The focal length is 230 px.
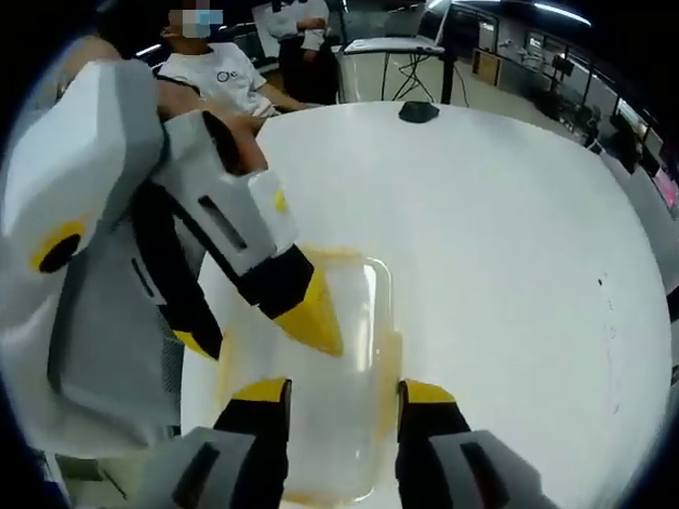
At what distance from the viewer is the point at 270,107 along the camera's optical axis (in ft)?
2.309

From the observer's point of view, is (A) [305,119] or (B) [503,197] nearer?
(B) [503,197]

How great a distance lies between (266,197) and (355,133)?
0.369 meters

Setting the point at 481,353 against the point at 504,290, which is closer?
the point at 481,353

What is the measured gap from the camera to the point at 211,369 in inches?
7.73

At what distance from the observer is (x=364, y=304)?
0.705 feet

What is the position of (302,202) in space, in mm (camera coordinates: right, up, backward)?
(-50, 70, -297)

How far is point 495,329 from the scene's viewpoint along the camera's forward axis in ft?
0.590

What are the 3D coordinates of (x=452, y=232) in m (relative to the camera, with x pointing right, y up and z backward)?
(0.132, 0.027, -0.244)

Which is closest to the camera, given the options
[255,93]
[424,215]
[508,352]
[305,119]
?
[508,352]

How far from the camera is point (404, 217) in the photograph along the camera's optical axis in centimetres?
26.3

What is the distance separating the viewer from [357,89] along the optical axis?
2209mm

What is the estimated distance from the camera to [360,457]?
13.8 centimetres

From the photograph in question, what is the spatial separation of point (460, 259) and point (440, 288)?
0.043 m

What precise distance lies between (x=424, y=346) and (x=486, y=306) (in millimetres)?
80

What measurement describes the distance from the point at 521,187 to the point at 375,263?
28.9 centimetres

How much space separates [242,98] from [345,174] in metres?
0.643

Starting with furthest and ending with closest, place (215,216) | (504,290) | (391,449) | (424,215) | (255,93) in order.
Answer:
(255,93) > (424,215) > (504,290) > (391,449) > (215,216)

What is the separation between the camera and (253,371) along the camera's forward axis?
19.2 cm

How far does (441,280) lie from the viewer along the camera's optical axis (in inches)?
8.51

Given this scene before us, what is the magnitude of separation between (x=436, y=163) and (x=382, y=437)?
35.9cm

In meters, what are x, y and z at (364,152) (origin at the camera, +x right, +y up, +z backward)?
(0.041, 0.165, -0.341)

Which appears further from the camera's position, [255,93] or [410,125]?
[255,93]
